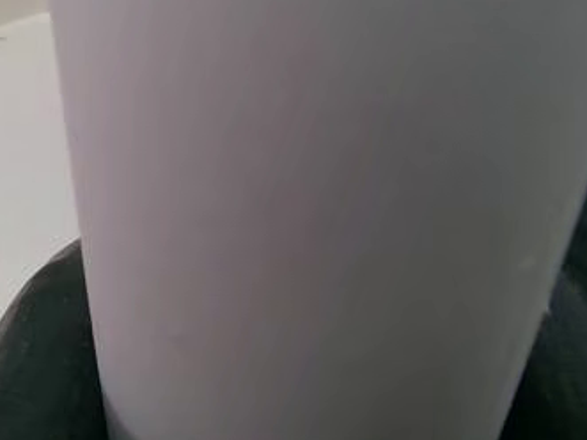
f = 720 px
> Checking: how far is the spot at pixel (96, 265) from my camera right now in millimetres?
56mm.
> How much distance separates the camera from the spot at pixel (431, 384) in millimetres?
56mm.
> From the camera, how far is the spot at pixel (156, 219) in millimetres?
51mm.
> need distance the spot at pixel (78, 371) to the spot at pixel (465, 426)
(Unit: millimetres)
32mm.
> I want to know how far the spot at pixel (499, 306) is from the camera. (Unit: millimetres)
55mm.
